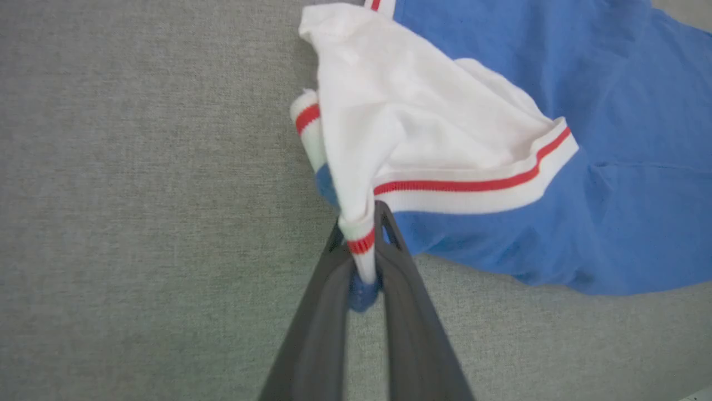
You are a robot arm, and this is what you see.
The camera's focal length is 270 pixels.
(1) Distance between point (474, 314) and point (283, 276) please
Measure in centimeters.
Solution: Looks like 9.9 cm.
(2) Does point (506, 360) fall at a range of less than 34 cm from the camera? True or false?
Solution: True
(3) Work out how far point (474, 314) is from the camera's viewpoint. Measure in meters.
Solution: Looks like 0.140 m.
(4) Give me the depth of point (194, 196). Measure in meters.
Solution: Approximately 0.121 m.
